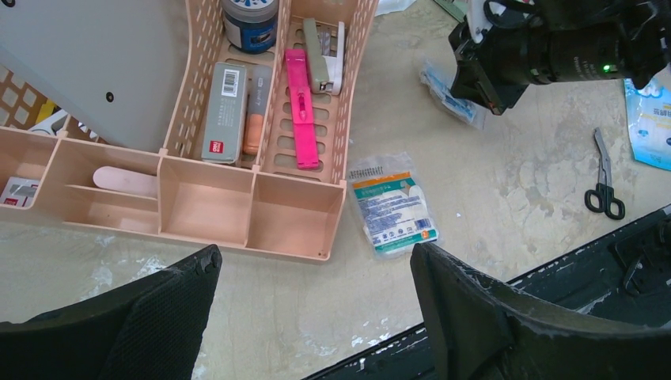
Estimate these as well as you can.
How far off are the gripper fingertips from the grey box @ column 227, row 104?
(A) 50.2 centimetres (B) 25.3 centimetres

B

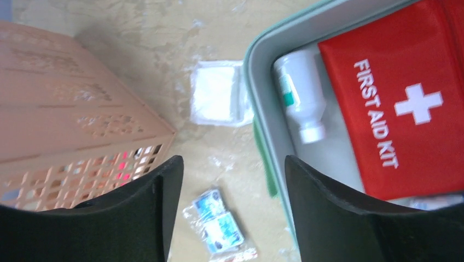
How far off are the gripper fingertips from the red pouch?
(A) 10.3 centimetres (B) 19.7 centimetres

B

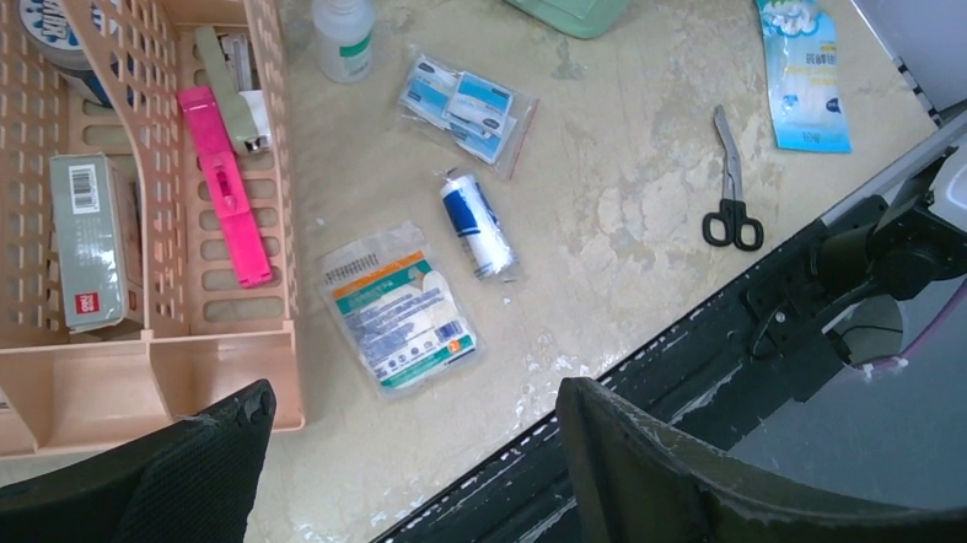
How far off are the gripper fingertips from the grey box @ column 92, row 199?
(A) 10.0 centimetres (B) 17.5 centimetres (C) 30.6 centimetres (D) 53.7 centimetres

C

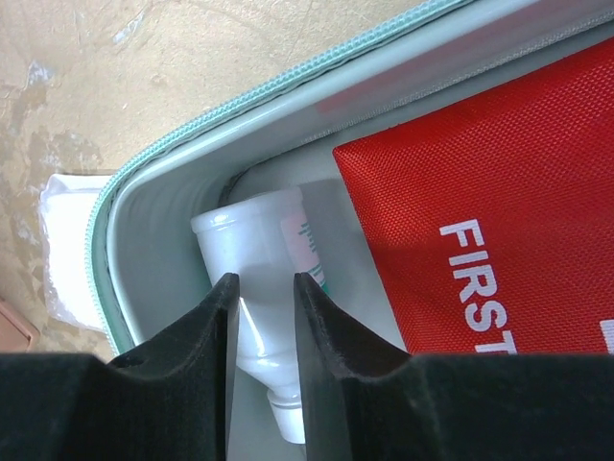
How far off are the gripper fingertips from the red pouch?
(A) 8.5 centimetres (B) 5.7 centimetres (C) 12.8 centimetres

A

